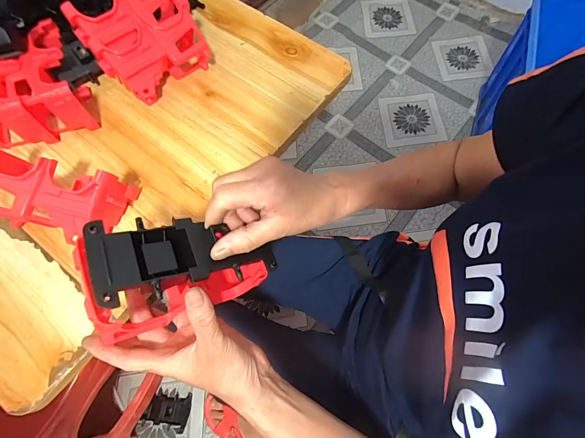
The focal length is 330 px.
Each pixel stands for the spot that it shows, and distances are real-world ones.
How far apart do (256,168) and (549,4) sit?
3.932 feet

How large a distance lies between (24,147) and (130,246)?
361 mm

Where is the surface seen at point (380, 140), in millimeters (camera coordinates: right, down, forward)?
(307, -273, 1146)

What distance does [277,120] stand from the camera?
1.667ft

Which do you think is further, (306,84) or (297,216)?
(306,84)

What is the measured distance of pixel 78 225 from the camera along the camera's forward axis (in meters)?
0.376

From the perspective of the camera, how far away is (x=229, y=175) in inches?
10.90

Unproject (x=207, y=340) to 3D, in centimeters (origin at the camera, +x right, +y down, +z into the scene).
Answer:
(-7.1, 10.2, 27.7)

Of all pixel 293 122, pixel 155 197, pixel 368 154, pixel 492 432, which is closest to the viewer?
pixel 492 432

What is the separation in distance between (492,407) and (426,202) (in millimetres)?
244

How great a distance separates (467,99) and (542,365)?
1.288 m

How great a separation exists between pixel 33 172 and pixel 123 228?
0.374ft

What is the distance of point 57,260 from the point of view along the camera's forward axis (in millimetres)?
414

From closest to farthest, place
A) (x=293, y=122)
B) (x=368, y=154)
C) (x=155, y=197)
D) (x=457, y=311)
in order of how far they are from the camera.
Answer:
(x=457, y=311) < (x=155, y=197) < (x=293, y=122) < (x=368, y=154)

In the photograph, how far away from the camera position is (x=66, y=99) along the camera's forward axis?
430 mm

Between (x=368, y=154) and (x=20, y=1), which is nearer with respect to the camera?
(x=20, y=1)

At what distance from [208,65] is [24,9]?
0.256 metres

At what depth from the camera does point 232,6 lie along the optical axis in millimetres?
606

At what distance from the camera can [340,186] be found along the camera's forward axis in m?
0.308

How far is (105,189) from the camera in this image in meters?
0.374

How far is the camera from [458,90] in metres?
1.256

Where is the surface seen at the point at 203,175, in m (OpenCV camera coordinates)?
(-0.124, -0.062, 0.465)

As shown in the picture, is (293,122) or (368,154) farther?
(368,154)
